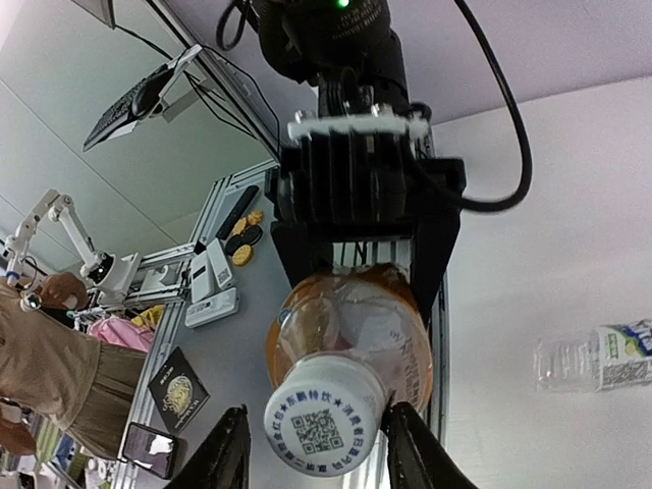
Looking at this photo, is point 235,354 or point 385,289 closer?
point 385,289

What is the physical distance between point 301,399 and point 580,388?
1.203ft

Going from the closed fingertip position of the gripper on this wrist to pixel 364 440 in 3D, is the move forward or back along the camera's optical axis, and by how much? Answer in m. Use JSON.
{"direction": "back", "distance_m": 0.018}

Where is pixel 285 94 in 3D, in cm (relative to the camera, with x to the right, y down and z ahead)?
(-6.6, -30.1, 65.3)

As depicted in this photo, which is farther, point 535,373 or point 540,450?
point 535,373

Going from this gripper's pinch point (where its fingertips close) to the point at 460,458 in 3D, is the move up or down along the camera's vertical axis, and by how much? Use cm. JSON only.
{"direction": "down", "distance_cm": 17.9}

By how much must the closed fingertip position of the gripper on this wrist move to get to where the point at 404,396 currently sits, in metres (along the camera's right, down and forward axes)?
(0.030, -0.001, 0.015)

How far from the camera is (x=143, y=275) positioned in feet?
2.833

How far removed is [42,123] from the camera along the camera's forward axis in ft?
3.996

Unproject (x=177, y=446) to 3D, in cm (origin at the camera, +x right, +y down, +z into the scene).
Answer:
(-23.8, 34.1, 49.3)

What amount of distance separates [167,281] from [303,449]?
0.786 m

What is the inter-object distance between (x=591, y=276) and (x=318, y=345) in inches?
15.80

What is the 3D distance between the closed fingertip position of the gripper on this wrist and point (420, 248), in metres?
0.089

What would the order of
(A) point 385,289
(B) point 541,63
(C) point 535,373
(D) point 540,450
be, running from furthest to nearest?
(B) point 541,63 → (C) point 535,373 → (D) point 540,450 → (A) point 385,289

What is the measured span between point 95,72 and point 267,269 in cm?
109.3

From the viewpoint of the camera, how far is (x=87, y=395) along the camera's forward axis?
718mm

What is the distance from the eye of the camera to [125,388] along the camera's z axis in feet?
2.627

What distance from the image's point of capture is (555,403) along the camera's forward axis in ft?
0.943

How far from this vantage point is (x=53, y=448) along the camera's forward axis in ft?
6.168

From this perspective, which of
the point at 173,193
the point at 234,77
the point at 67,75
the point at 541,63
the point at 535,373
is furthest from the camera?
the point at 173,193

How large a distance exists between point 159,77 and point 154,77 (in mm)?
15

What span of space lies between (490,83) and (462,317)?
0.451 meters

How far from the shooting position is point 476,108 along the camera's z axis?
2.012 ft

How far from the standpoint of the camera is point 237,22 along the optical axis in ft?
1.769

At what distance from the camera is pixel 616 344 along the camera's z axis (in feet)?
0.765

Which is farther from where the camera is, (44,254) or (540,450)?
(44,254)

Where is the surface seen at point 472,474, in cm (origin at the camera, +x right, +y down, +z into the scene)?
(16.2, 24.3, 29.2)
